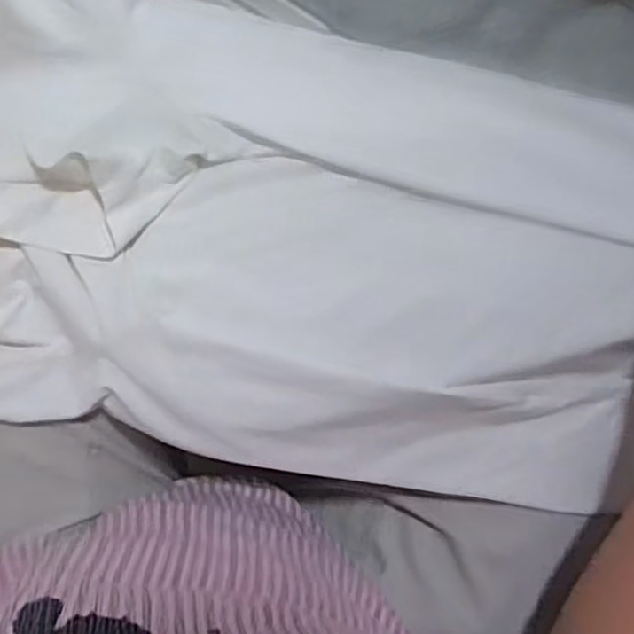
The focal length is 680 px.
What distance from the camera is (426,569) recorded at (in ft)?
1.68

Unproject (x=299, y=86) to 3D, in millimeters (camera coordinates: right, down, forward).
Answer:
(-13, -158, 446)

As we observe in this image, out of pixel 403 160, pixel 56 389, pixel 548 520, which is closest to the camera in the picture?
pixel 56 389

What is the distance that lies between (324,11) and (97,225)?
0.694 feet

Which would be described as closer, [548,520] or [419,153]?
[419,153]

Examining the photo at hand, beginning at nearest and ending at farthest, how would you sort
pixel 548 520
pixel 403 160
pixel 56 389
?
pixel 56 389, pixel 403 160, pixel 548 520

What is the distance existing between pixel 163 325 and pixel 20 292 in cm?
9.1

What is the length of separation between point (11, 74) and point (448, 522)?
419 mm

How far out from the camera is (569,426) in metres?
0.53

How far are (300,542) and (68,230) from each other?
0.25 m

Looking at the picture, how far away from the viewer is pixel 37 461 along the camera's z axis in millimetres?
432

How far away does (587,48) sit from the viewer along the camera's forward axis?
47.7 centimetres

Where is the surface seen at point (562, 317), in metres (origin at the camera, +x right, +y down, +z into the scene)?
(0.160, -0.003, 0.470)

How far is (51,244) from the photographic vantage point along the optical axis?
15.36 inches

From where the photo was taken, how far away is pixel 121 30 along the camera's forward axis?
0.40m

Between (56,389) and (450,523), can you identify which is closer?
(56,389)

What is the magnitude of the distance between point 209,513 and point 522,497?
0.22 metres

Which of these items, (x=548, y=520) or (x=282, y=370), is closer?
(x=282, y=370)

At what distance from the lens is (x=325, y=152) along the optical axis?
460 mm

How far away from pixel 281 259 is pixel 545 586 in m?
0.30

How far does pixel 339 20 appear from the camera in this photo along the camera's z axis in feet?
1.46

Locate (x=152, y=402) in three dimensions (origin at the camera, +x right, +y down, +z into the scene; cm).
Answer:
(-10.4, 5.1, 42.1)

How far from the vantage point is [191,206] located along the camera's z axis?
0.42 m
